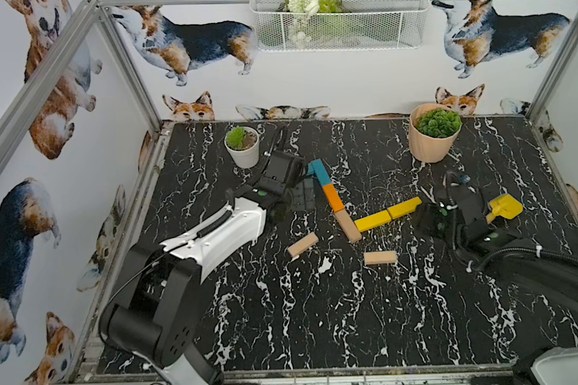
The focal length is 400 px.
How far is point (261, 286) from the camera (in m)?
0.908
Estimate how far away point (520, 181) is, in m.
1.094
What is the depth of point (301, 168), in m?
0.744
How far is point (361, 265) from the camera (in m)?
0.933
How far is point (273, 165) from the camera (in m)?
0.729
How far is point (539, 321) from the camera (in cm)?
85.3
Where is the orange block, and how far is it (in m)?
(334, 201), 1.043 m
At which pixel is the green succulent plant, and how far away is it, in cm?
(438, 123), 106.4 cm
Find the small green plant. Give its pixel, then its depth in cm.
(236, 136), 105.3 cm
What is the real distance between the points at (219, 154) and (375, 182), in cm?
46.1
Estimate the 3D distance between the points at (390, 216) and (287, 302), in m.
0.326
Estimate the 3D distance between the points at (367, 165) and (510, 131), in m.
0.468
